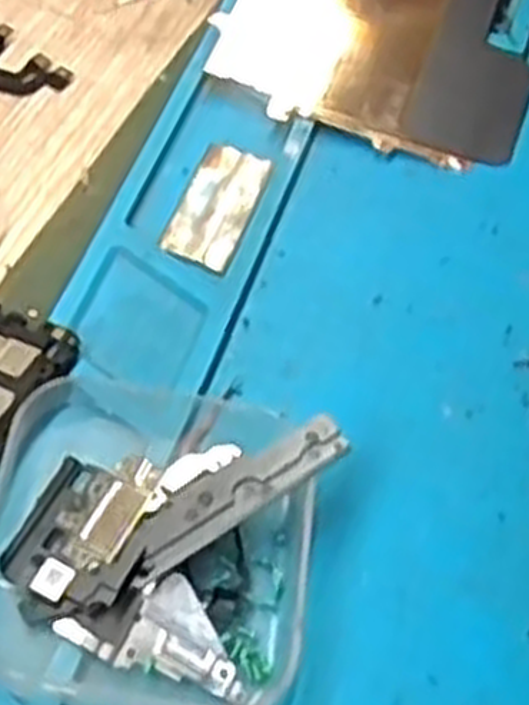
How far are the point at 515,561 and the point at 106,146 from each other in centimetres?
14.9

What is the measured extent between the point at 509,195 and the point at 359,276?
0.047m

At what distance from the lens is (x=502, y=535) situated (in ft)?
0.810

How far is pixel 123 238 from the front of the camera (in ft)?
0.916

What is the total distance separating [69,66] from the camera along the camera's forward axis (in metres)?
0.324

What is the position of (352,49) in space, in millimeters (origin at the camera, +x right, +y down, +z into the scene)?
(25, -84, 310)

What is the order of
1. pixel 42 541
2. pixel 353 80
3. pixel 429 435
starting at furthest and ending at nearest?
1. pixel 353 80
2. pixel 429 435
3. pixel 42 541

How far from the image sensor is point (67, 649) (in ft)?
0.732

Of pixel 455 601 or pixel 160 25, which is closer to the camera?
pixel 455 601

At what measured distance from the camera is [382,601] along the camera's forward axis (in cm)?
23.9

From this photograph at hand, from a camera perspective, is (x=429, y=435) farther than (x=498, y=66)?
No

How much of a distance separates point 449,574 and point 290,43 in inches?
5.92

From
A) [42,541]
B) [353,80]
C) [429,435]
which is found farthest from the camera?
[353,80]

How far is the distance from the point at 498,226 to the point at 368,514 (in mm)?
86

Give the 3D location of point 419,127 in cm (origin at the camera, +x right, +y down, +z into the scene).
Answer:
(4.2, -6.1, 30.4)

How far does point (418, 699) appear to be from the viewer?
22.9cm

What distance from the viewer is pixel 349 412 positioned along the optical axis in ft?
0.854

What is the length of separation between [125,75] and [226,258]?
7.9 centimetres

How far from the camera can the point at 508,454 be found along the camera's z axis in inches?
10.07

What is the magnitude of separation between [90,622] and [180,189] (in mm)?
118

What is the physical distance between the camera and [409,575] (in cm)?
24.2

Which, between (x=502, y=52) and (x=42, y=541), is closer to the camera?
(x=42, y=541)

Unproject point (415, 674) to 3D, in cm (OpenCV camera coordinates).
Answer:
(2.9, 6.1, 23.1)
